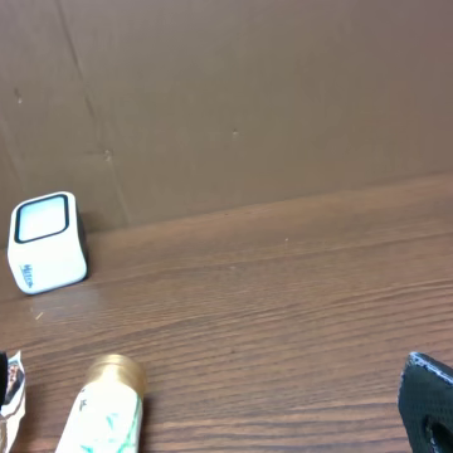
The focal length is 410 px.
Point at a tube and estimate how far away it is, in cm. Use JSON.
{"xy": [101, 428], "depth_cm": 26.2}
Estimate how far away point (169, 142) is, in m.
0.61
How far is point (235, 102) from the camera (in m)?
0.58
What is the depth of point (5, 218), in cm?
67.7
